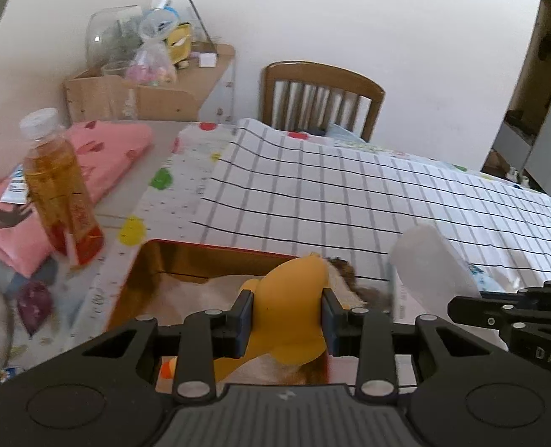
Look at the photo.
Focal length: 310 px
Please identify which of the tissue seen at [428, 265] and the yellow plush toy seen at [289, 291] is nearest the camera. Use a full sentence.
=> Between the tissue seen at [428, 265] and the yellow plush toy seen at [289, 291], the one more in the foreground is the yellow plush toy.
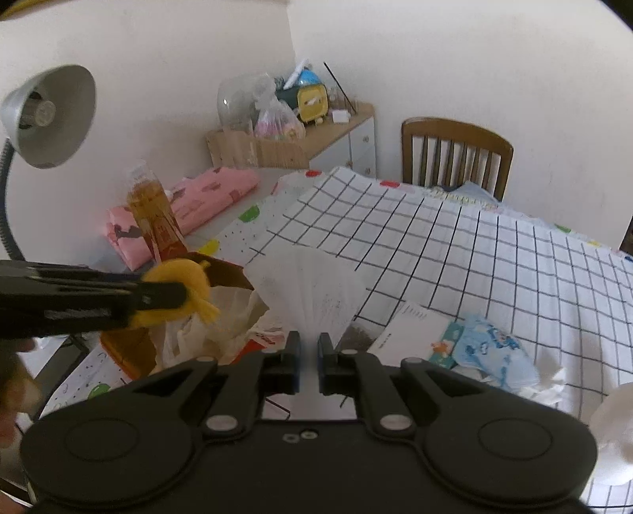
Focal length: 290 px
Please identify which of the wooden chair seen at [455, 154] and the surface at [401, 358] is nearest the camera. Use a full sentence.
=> Between the wooden chair seen at [455, 154] and the surface at [401, 358], the one more in the foreground is the surface at [401, 358].
